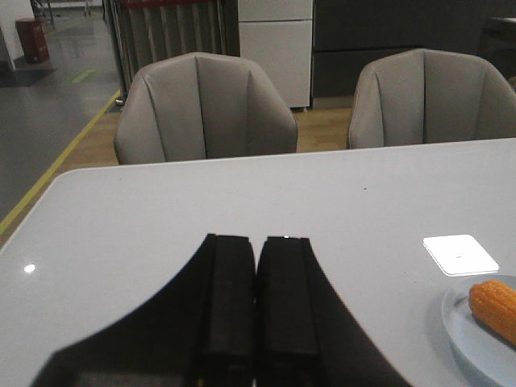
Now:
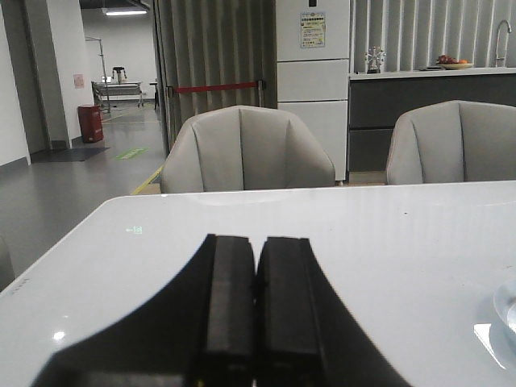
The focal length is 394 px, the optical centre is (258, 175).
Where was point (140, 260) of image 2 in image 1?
[99, 261]
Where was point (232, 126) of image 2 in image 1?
[189, 78]
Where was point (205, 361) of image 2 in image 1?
on the gripper
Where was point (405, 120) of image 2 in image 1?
[369, 73]
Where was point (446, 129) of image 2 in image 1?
[409, 82]
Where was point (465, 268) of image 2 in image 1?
[416, 260]
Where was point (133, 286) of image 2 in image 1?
[93, 298]
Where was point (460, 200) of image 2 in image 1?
[417, 169]
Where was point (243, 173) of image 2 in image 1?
[203, 130]
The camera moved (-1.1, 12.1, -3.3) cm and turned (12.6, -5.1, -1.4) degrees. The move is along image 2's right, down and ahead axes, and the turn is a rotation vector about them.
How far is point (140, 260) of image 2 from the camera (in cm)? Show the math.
Same point in image 1: (99, 261)
Lens distortion: small
Without the rotation = (99, 261) rotated by (-12.6, 5.1, 1.4) degrees = (125, 350)
Parallax in y = 350 − 260 = 90 px
Pixels from centre = 350 − 175 = 175 px
Depth = (focal length × move down − pixels from centre × move ahead) / parallax = (394 × 12.1 − 175 × (-3.3)) / 90 = (4767.4 − (-577.5)) / 90 = 5344.9 / 90 = 59.4 cm
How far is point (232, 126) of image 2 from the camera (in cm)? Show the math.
Same point in image 1: (189, 78)
Lens distortion: small
Without the rotation = (189, 78) rotated by (-12.6, 5.1, 1.4) degrees = (228, 166)
Parallax in y = 166 − 126 = 40 px
Pixels from centre = 166 − 175 = -9 px
Depth = (focal length × move down − pixels from centre × move ahead) / parallax = (394 × 12.1 − (-9) × (-3.3)) / 40 = (4767.4 − 29.7) / 40 = 4737.7 / 40 = 118.4 cm
